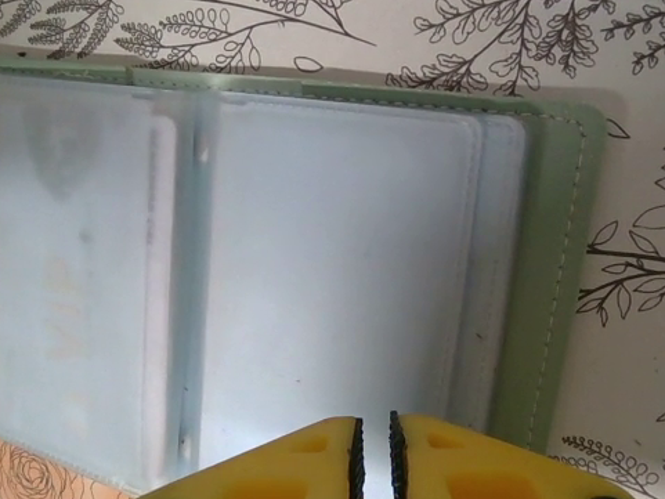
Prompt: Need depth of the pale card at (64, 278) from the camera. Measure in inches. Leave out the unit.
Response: 5.5

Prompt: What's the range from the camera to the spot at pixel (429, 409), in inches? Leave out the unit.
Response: 4.3

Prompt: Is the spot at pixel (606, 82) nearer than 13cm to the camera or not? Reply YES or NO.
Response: YES

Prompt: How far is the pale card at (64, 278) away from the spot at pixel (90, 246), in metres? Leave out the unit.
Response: 0.013

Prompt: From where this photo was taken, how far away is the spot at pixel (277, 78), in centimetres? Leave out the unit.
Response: 11.4

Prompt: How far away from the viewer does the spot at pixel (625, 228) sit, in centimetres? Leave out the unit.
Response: 9.4

